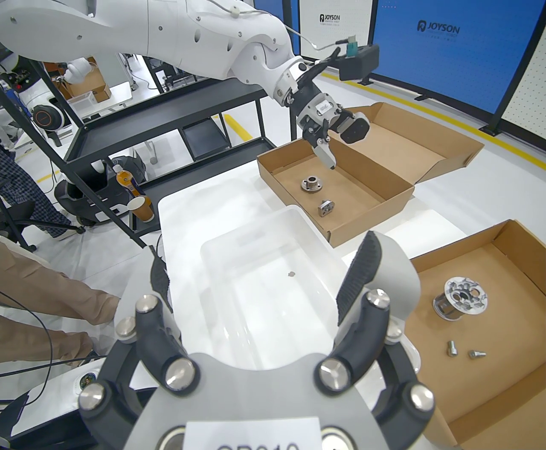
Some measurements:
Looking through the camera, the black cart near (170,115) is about 73.9cm away.
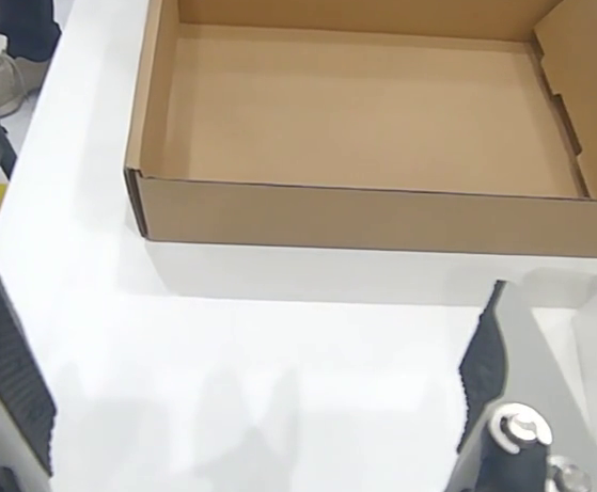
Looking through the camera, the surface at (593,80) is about 38.5cm away.
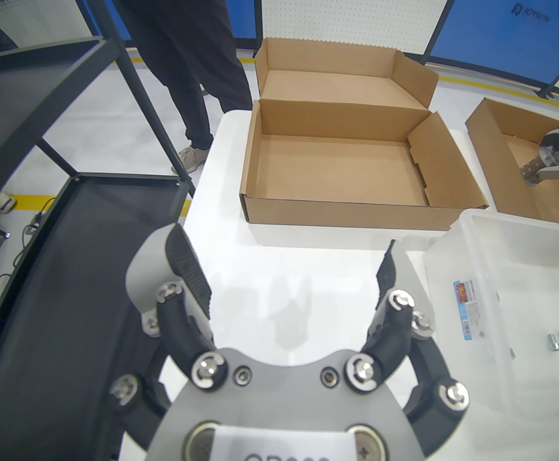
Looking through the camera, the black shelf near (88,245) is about 50.8cm away.
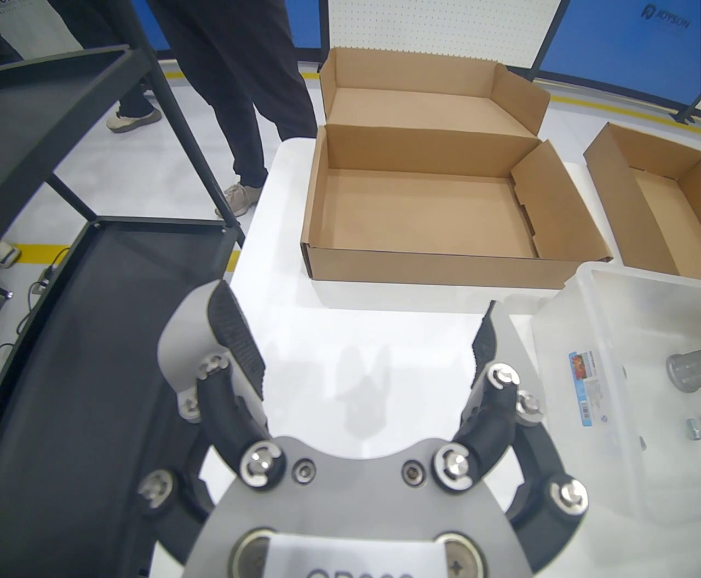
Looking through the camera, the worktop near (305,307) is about 28.8cm away.
